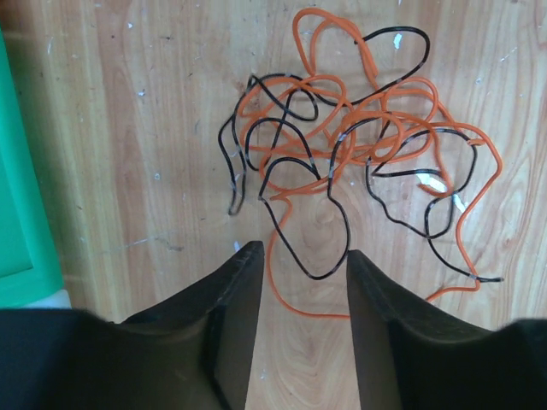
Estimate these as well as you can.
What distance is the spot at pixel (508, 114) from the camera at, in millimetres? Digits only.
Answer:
159
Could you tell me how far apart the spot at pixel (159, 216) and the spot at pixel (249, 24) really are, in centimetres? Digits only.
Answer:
10.3
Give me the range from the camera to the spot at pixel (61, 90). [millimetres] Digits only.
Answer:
184
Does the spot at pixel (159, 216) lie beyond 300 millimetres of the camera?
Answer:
No.
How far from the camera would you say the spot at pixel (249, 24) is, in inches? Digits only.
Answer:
6.5
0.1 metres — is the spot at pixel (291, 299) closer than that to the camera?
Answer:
No.
